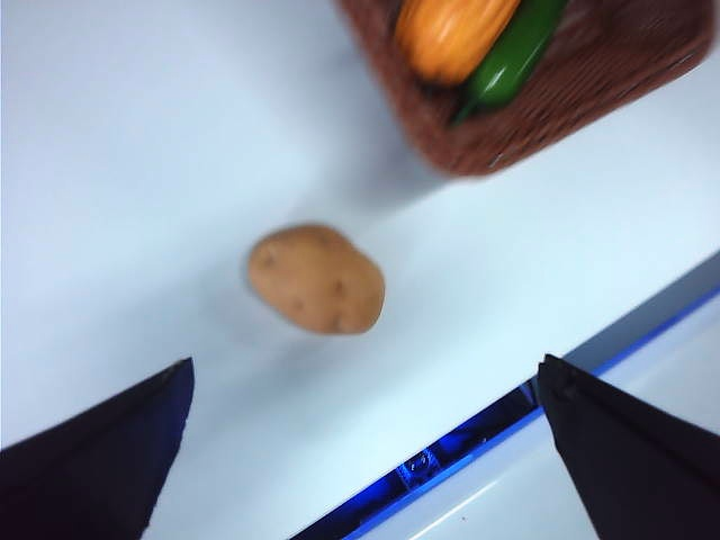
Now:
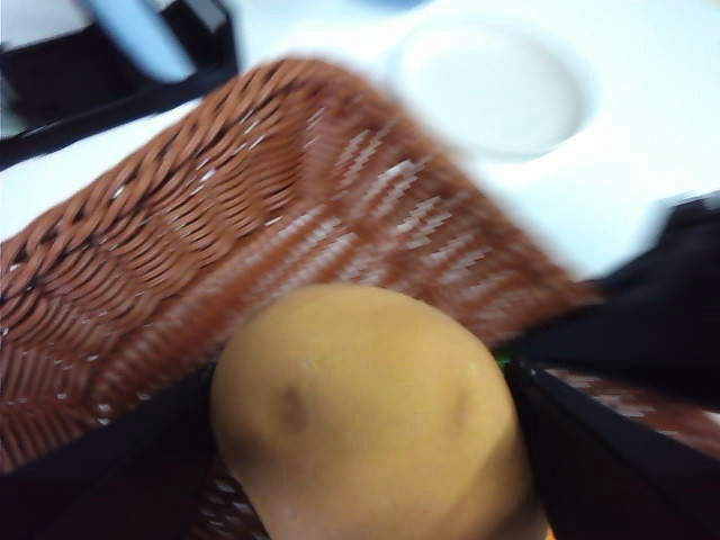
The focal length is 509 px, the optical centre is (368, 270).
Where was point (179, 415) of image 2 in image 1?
on the gripper
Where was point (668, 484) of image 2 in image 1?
on the gripper
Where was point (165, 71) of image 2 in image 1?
out of view
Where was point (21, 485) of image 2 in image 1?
on the gripper
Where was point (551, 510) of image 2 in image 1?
on the gripper
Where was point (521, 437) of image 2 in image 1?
on the gripper
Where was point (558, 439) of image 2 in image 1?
on the gripper
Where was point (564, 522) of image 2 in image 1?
on the gripper
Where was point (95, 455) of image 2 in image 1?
on the gripper
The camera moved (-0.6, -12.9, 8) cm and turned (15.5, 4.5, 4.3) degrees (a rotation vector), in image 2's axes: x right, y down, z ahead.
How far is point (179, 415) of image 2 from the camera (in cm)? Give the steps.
Same point in image 1: it moves with the camera, so can't triangulate
Depth by eye ≈ 10.1 cm
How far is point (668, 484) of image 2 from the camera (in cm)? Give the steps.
Same point in image 1: it moves with the camera, so can't triangulate
Depth by eye ≈ 7.4 cm
